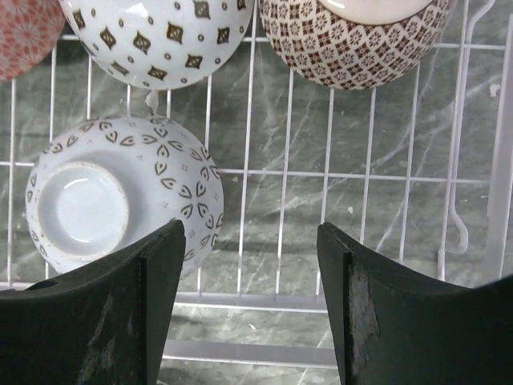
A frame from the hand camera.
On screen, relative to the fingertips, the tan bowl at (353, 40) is higher.
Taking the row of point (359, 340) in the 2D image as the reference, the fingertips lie above it.
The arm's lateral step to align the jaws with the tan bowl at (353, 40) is 5 cm right.
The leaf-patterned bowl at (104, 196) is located 7 cm from the end effector's fingertips.
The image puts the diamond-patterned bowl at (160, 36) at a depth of 16 cm.
